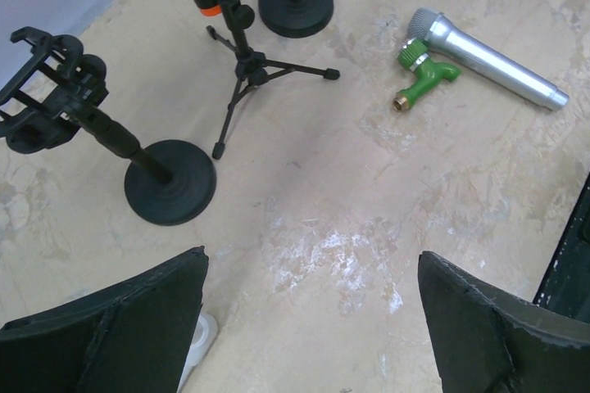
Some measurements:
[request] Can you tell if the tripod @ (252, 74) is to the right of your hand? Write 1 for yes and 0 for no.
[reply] 0
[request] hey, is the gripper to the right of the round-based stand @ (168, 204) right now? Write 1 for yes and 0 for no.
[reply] 1
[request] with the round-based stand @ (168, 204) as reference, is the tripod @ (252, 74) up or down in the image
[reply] up
